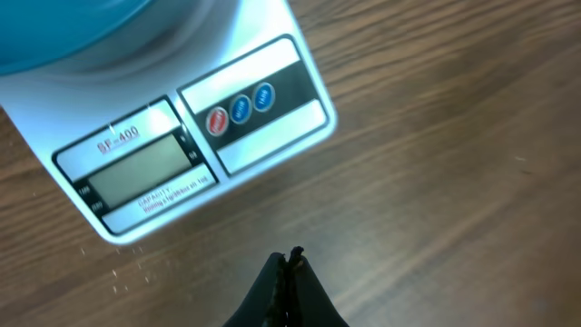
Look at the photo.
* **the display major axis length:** 0.050 m.
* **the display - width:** 0.020 m.
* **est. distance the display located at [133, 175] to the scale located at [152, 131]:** 0.027 m.
